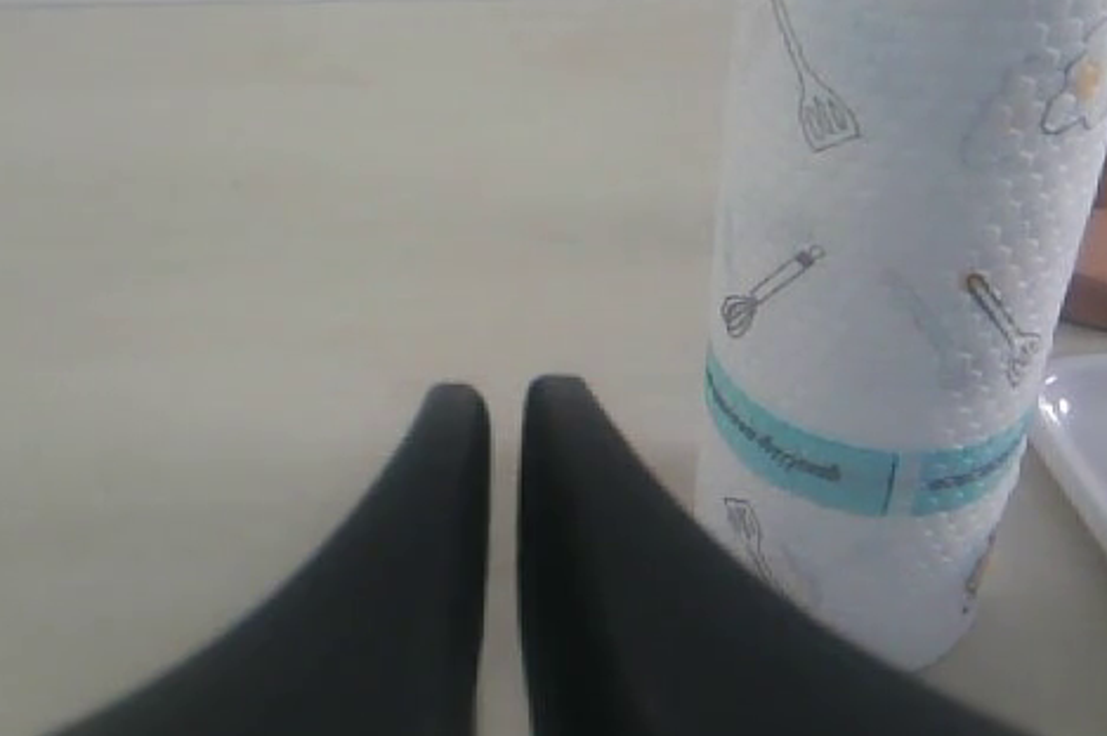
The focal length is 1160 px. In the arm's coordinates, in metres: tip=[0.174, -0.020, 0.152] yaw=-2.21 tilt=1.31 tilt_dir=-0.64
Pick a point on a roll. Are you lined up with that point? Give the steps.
Roll: pixel (938, 215)
Where the gripper would land, going straight down: below the image
Offset right in the image ~ 0.083 m
Offset up in the image ~ 0.105 m
Image right, in the arm's axes = (cos(yaw), sin(yaw)) = (cos(-2.21), sin(-2.21)) = (-0.597, -0.803)
Image up, in the arm's axes = (-sin(yaw), cos(yaw)) = (0.803, -0.597)
Move = offset right * image right + offset up * image up = 0.083 * (-0.597, -0.803) + 0.105 * (0.803, -0.597) = (0.035, -0.129) m
New position = tip + move = (0.174, -0.020) + (0.035, -0.129) = (0.209, -0.149) m
Distance to move = sqrt(0.035**2 + (-0.129)**2) = 0.134 m
Lined up (within 0.02 m)? 0.134 >= 0.02, so no
